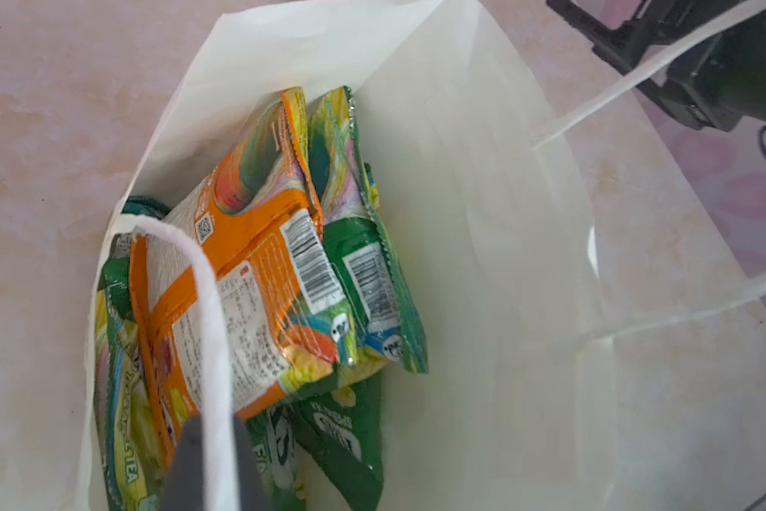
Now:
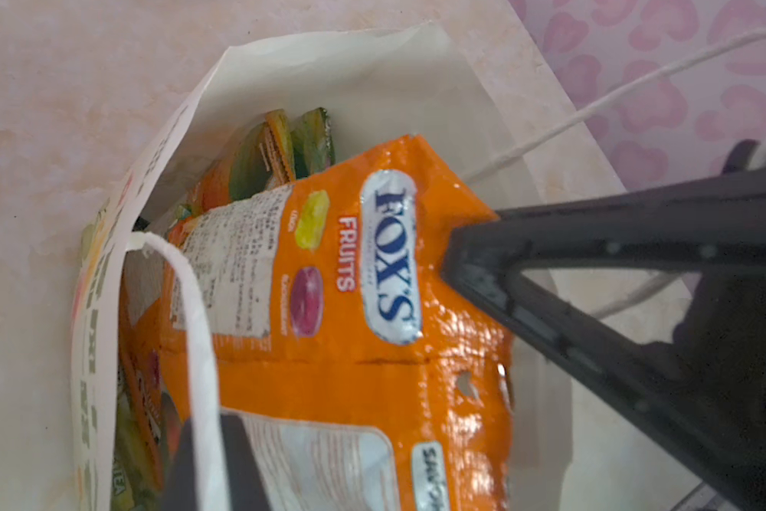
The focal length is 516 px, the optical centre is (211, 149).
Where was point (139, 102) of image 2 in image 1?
[168, 84]
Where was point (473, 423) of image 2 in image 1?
moved
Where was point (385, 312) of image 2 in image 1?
moved
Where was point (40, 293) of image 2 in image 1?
[68, 276]
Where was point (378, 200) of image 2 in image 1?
moved
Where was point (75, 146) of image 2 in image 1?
[103, 129]
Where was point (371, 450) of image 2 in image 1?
moved
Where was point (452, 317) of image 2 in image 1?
moved
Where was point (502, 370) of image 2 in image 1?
moved
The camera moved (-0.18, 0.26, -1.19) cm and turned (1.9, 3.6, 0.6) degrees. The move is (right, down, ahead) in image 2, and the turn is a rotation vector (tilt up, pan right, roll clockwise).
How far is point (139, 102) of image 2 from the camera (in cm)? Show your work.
Match in image 1: (168, 84)
Lens distortion: small
Without the rotation = (168, 84) rotated by (-1.9, -3.6, -0.6) degrees = (135, 102)
Parallax in x = 135 - 139 = -4 px, too small to triangulate
Depth by eye ≈ 48.2 cm
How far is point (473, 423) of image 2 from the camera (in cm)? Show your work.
Match in image 1: it moved, so can't triangulate
Depth by eye ≈ 13.3 cm
